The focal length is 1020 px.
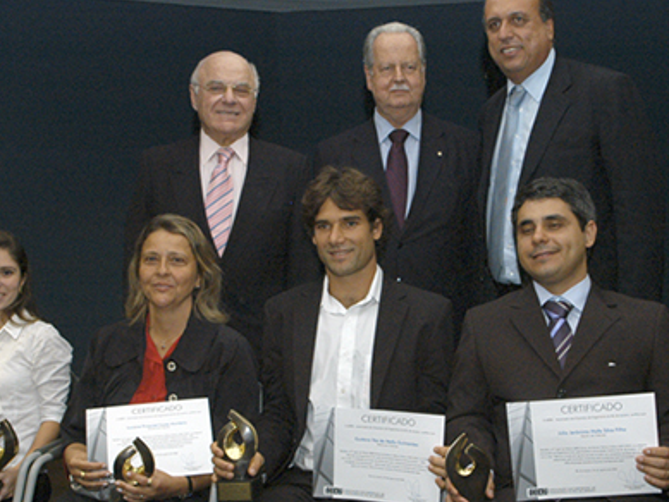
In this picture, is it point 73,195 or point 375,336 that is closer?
point 375,336

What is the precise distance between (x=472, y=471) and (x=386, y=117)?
1.74m

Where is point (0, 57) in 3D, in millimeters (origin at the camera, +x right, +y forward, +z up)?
(-1970, 6056, 1142)

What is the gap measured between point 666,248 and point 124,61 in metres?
3.53

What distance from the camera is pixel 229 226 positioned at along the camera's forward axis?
4247 millimetres

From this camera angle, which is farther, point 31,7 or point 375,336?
point 31,7

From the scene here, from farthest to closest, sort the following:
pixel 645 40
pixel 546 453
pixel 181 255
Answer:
pixel 645 40, pixel 181 255, pixel 546 453

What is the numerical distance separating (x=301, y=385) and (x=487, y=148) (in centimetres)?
130

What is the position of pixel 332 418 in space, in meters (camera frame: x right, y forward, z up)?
(-0.01, 3.20, -0.53)

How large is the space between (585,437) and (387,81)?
5.78ft

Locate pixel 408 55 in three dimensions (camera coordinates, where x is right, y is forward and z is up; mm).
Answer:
(296, 4104, 782)

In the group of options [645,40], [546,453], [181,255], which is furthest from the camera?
[645,40]

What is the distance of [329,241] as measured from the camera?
11.5 feet

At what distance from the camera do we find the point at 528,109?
3.91 metres

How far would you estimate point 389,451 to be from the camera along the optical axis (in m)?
3.12

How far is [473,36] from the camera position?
20.7ft

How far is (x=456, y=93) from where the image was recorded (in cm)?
643

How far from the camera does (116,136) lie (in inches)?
254

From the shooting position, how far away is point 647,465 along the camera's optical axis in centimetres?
291

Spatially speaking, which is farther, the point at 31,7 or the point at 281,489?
the point at 31,7

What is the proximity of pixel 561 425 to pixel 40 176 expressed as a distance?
4.22 metres

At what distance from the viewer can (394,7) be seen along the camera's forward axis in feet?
21.2

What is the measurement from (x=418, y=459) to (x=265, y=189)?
5.11 ft
